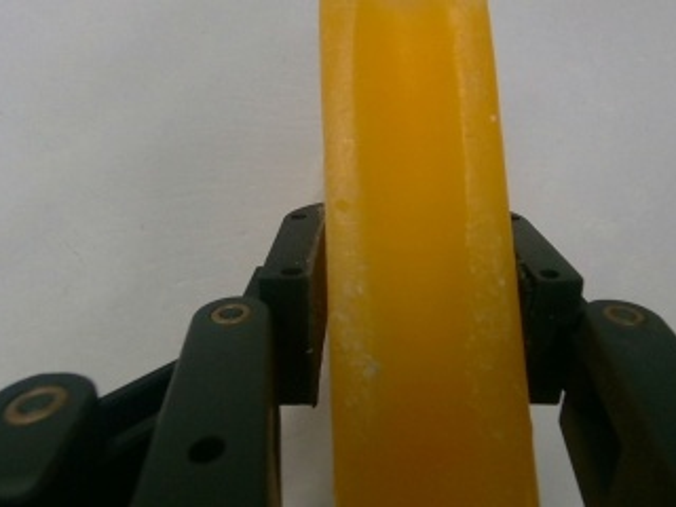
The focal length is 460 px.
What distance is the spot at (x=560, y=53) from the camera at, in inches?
5.9 inches
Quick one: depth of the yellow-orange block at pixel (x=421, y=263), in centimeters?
7.9 centimeters
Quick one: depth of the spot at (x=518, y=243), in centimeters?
9.0 centimeters
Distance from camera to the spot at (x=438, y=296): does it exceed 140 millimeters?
No
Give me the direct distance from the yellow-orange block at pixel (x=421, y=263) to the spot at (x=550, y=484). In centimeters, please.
9.1 centimeters
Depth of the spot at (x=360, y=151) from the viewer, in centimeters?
8.4 centimeters
